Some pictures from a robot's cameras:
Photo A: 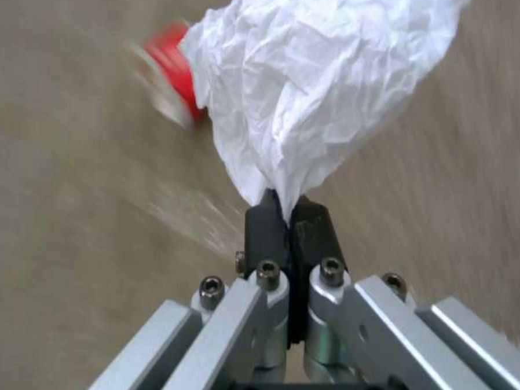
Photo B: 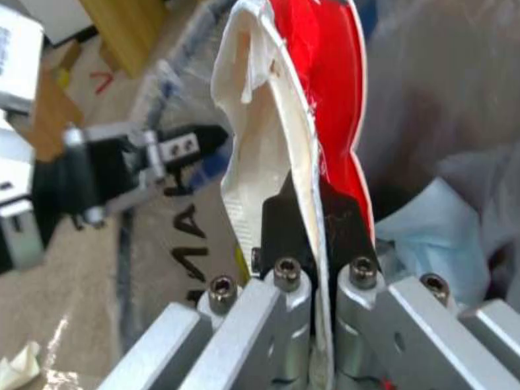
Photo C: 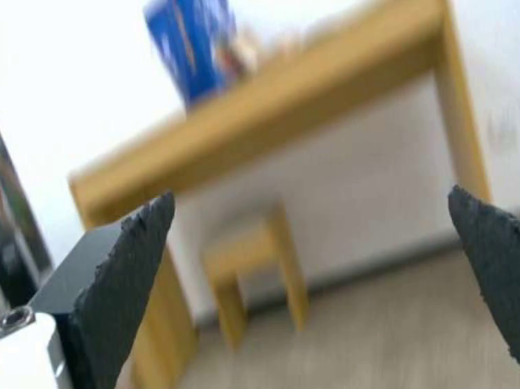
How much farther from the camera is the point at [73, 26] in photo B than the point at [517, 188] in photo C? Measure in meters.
0.74 metres.

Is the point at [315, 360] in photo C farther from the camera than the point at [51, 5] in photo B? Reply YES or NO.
NO.

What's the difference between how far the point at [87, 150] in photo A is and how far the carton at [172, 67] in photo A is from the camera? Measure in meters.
0.12 metres.

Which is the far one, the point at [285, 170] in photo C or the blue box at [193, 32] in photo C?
The point at [285, 170] in photo C.

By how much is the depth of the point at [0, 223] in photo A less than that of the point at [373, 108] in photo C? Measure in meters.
0.92 metres.

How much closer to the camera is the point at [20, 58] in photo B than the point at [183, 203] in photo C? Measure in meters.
1.60 metres.

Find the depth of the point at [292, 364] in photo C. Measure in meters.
1.23 metres.

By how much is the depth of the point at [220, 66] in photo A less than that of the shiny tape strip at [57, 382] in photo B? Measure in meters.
0.64 metres.

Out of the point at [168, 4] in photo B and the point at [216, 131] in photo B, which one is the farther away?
The point at [168, 4] in photo B.

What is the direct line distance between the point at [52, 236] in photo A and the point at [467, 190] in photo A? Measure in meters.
0.53 metres.

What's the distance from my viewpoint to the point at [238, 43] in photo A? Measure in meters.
0.12 metres.

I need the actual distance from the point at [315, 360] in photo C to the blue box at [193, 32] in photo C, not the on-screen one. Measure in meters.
0.95 metres.

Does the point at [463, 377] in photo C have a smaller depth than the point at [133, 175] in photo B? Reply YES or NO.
NO.

